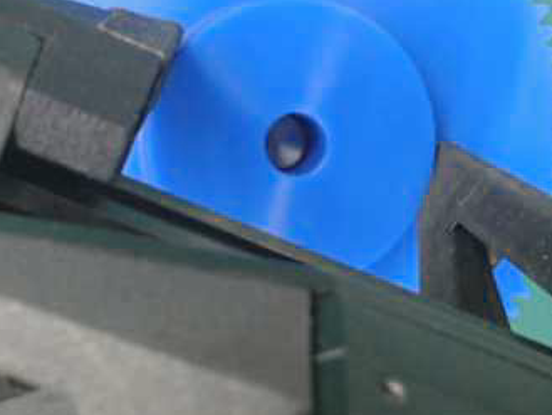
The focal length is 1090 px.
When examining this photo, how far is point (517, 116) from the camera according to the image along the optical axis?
174mm

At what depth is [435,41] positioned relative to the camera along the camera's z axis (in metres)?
0.169

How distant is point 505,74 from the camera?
172 mm

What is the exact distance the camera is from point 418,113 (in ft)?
0.547
